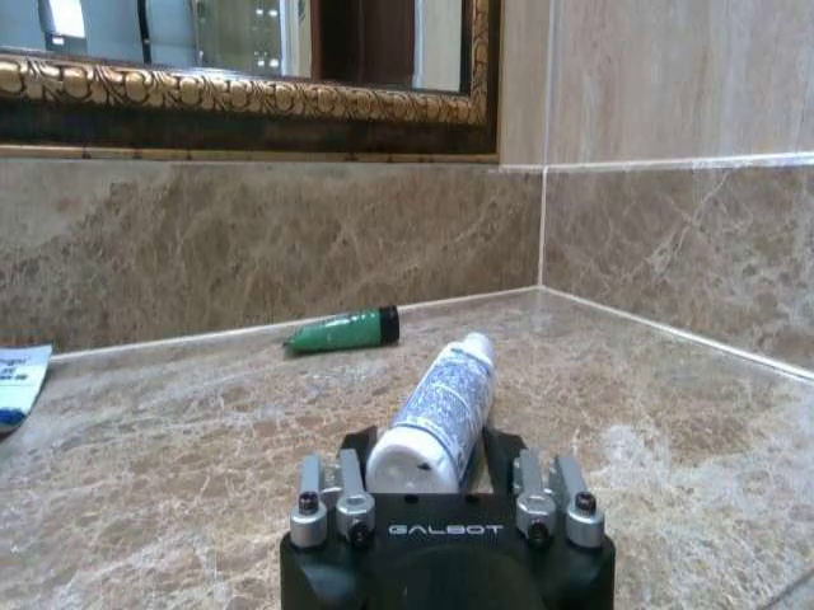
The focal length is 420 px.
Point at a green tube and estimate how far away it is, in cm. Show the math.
Pixel: (341, 333)
Endpoints: (286, 339), (398, 324)
Size in the image = sqrt((398 - 286)^2 + (339 - 324)^2) = 113 px
Real size ≈ 9.8 cm
Depth = focal length * real size / size in the image = 420 * 9.8 / 113 = 36.4 cm
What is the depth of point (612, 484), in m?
0.205
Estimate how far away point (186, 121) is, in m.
0.363
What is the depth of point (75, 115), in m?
0.329
